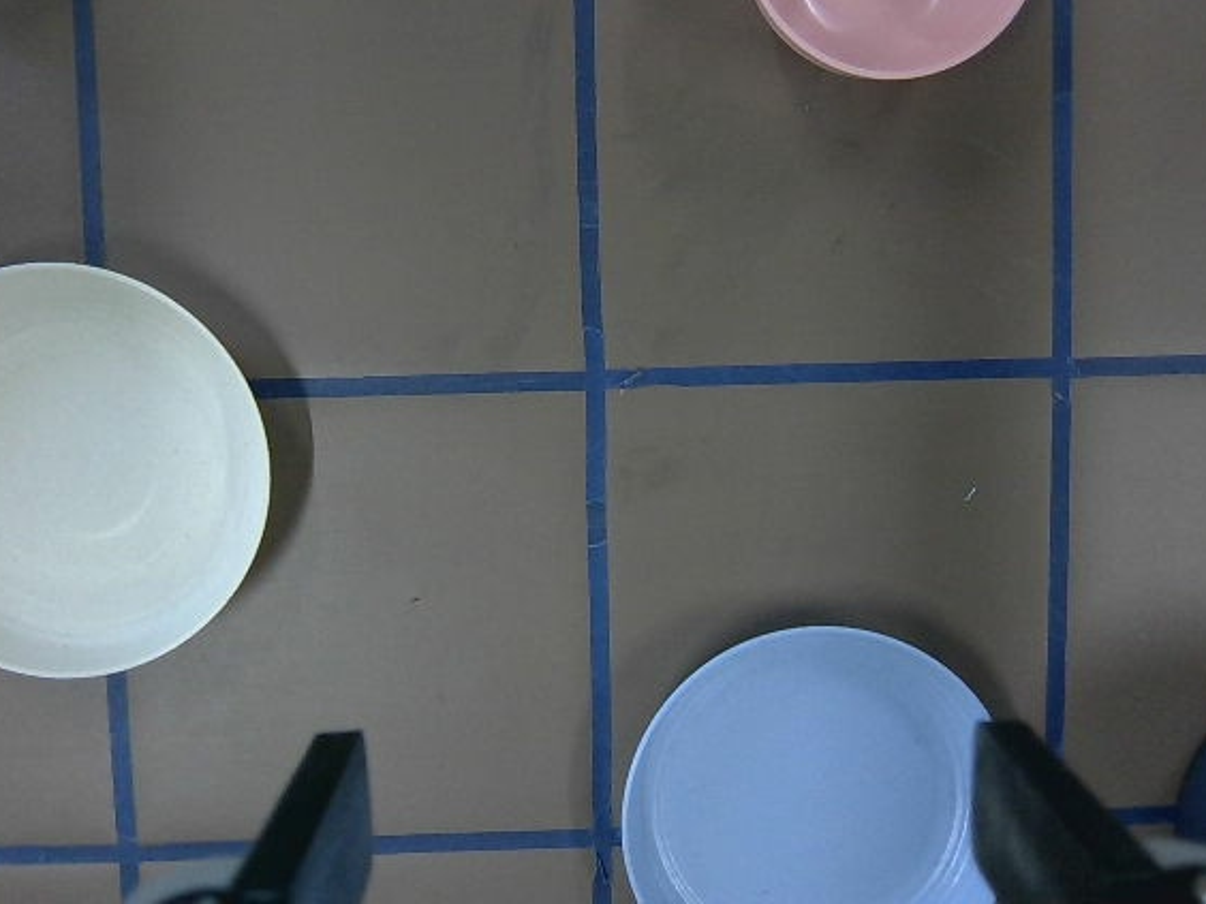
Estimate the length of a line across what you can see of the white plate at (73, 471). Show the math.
True span ~ 20.2 cm
Edges: (86, 266), (86, 676)
Span in pixels = 676 - 266 = 410 px
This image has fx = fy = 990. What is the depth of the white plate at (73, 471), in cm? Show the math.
Distance = focal length * true span / span in pixels = 990 * 20.2 / 410 = 48.8 cm
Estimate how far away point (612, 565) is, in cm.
50.7
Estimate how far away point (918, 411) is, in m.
0.506
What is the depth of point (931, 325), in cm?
50.3
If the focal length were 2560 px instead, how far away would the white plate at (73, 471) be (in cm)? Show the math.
Distance = focal length * true span / span in pixels = 2560 * 20.2 / 410 = 126.1 cm
